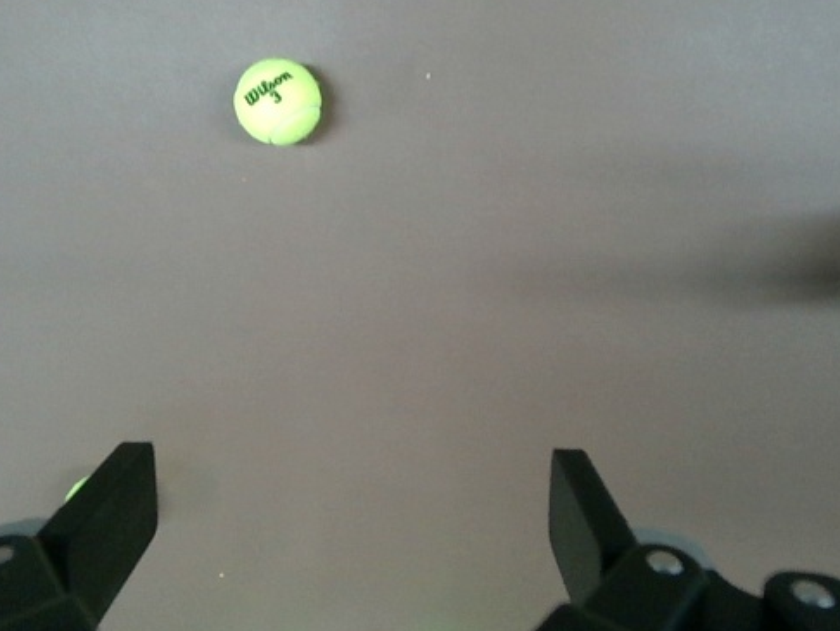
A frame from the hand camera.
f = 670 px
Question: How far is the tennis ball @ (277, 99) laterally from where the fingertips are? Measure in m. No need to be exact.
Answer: Left by 0.08 m

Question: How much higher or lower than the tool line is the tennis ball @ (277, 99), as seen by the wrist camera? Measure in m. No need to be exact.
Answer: Up by 0.13 m

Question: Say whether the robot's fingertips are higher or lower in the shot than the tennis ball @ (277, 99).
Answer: Lower

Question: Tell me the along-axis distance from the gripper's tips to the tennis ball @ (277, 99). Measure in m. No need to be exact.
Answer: 0.36 m

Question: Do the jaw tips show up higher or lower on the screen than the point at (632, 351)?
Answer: Lower

